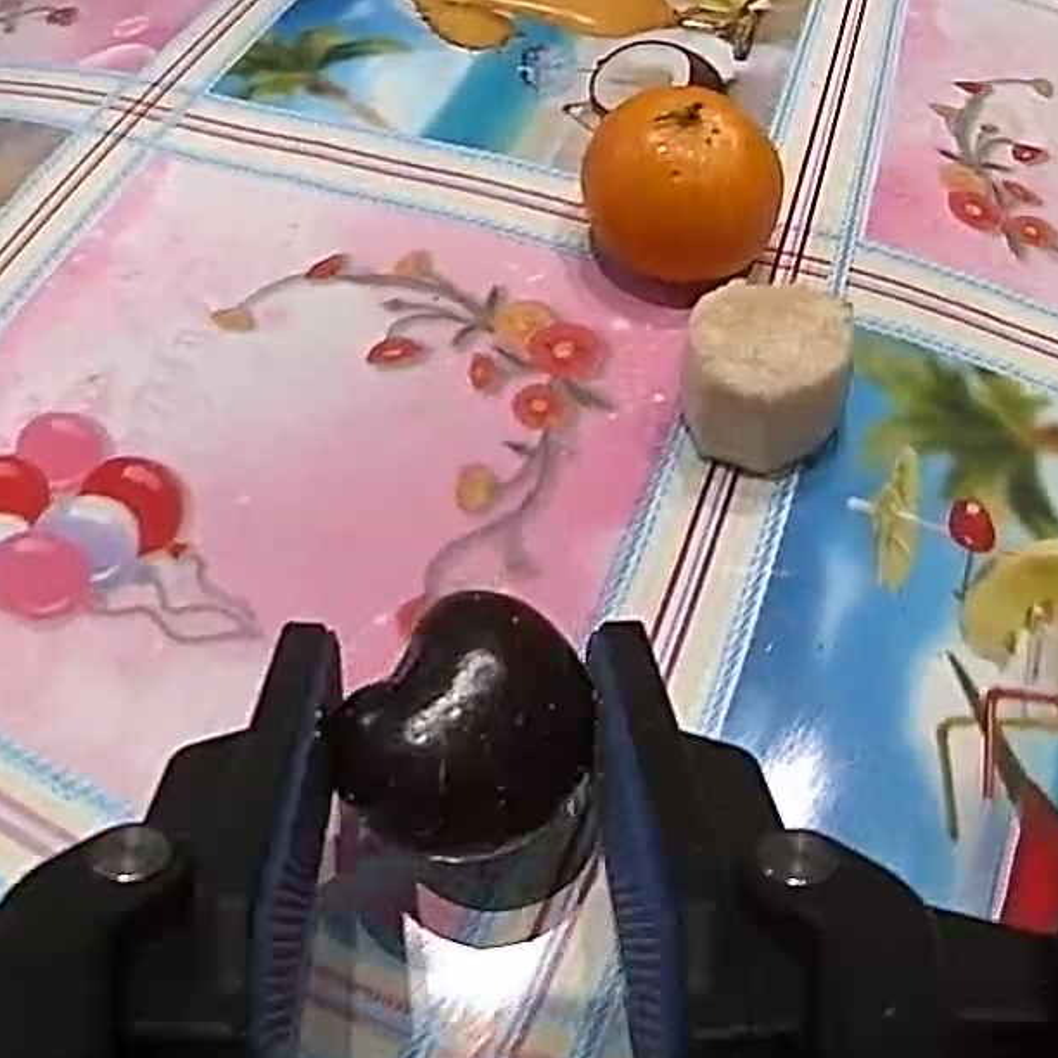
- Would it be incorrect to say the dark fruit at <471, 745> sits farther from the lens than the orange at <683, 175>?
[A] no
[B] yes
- B
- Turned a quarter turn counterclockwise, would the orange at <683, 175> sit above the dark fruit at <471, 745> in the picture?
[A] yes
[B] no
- A
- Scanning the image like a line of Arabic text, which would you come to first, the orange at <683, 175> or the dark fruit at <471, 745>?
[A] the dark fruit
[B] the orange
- B
